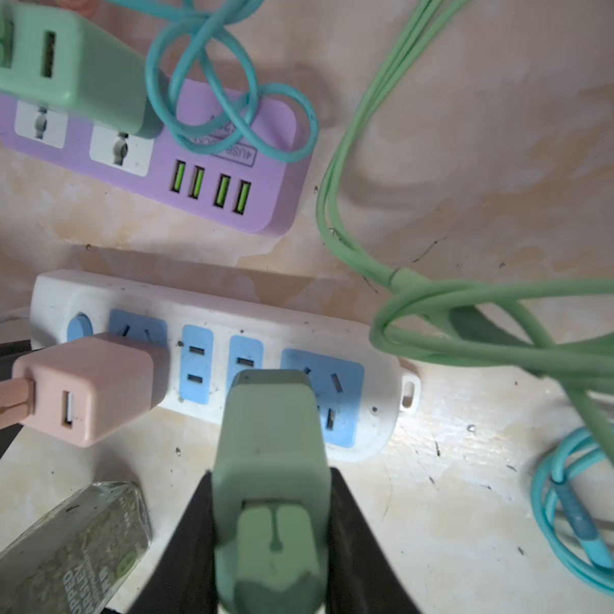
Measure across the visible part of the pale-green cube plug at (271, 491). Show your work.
Physical size: about 2.5 cm
Endpoints: (212, 491), (330, 491)
Apparent size = 330 - 212 = 118 px
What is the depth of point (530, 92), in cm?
13.1
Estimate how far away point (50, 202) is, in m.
0.211
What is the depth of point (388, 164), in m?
0.150
